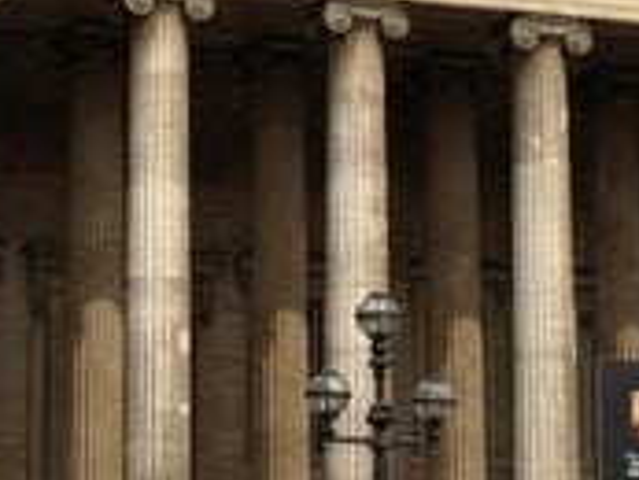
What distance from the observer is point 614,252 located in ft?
134

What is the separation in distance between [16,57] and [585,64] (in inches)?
356

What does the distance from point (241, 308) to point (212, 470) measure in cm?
283

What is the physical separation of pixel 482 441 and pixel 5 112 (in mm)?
9201

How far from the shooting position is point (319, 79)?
40.3m

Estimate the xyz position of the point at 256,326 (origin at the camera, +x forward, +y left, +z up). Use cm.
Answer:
(3844, 95, -131)

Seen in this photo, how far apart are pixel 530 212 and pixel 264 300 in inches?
171

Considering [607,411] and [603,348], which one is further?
[603,348]

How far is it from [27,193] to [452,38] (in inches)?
286

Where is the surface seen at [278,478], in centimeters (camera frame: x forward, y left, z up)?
(3785, 61, -355)

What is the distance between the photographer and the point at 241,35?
38.6m

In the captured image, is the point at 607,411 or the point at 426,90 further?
the point at 426,90

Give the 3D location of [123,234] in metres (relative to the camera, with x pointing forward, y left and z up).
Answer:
(36.94, 2.85, 0.08)

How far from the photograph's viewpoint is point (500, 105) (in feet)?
139

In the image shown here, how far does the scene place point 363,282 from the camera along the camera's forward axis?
35505mm

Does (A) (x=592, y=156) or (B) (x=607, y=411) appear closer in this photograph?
(B) (x=607, y=411)

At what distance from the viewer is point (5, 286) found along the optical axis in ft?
131

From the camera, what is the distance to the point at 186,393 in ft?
113

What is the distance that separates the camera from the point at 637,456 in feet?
111

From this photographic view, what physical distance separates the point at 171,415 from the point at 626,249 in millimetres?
10035

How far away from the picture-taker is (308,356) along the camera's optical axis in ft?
130
